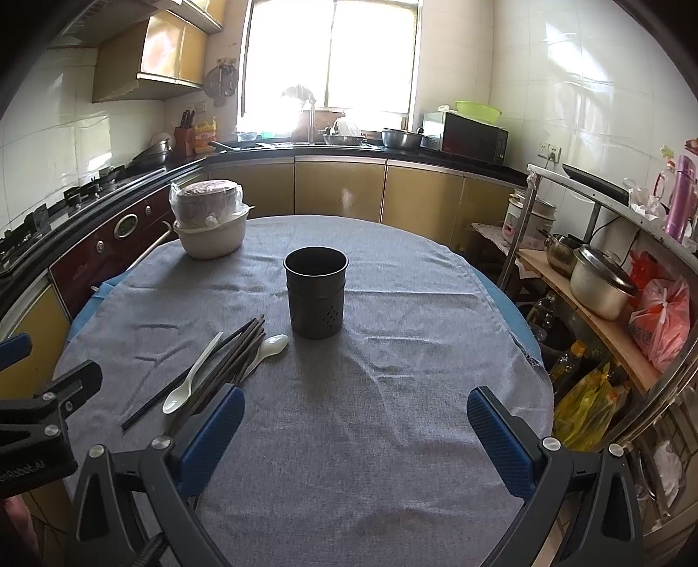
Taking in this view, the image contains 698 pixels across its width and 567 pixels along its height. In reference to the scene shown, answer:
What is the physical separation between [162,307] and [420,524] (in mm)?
485

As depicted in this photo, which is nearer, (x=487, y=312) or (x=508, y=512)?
(x=508, y=512)

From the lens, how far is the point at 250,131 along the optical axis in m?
1.39

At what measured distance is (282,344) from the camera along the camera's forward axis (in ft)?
1.12

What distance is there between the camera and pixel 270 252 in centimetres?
55.3

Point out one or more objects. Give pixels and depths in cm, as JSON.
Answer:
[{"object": "round dark cup", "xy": [316, 292], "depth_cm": 31.2}, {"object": "grey cloth", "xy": [393, 370], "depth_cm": 32.7}]

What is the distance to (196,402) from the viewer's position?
10.09 inches

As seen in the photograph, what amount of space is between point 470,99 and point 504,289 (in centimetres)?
148.9

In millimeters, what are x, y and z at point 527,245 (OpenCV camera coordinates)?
(761, -271, 978)

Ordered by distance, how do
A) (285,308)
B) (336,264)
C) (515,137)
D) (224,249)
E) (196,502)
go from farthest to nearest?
(515,137)
(224,249)
(285,308)
(336,264)
(196,502)

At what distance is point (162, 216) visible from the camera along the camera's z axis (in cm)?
68.2

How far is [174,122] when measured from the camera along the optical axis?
1153 millimetres

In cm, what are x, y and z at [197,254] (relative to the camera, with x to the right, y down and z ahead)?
(-33.4, -11.5, 49.8)

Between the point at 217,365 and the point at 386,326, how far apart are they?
24.2cm

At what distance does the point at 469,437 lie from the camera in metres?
0.25

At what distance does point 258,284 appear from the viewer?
1.484 feet

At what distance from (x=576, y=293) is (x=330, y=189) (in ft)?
3.52

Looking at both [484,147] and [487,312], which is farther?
[484,147]
